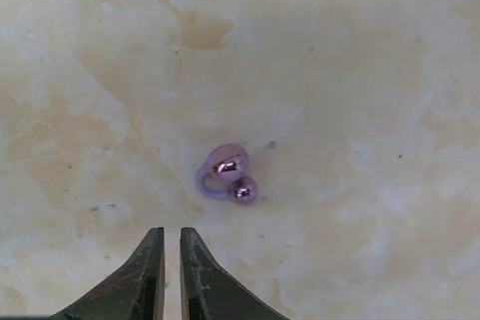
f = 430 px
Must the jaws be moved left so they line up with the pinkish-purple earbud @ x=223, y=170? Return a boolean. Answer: False
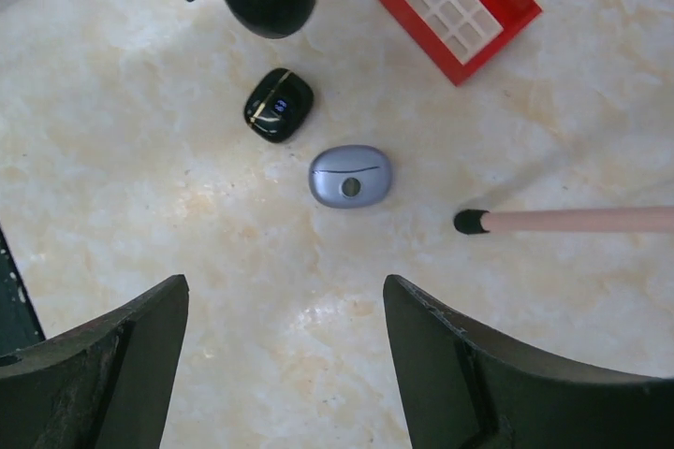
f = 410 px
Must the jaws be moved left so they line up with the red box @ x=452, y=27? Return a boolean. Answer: False
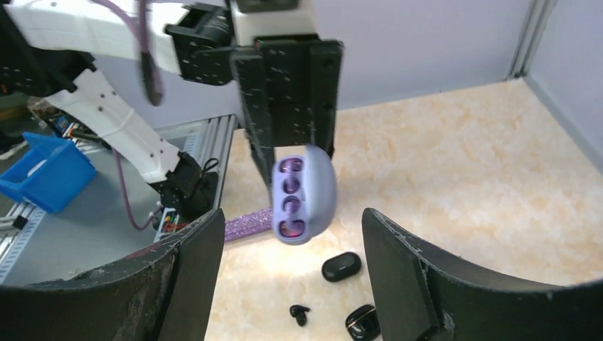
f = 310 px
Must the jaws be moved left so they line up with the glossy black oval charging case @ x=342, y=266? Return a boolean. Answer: False
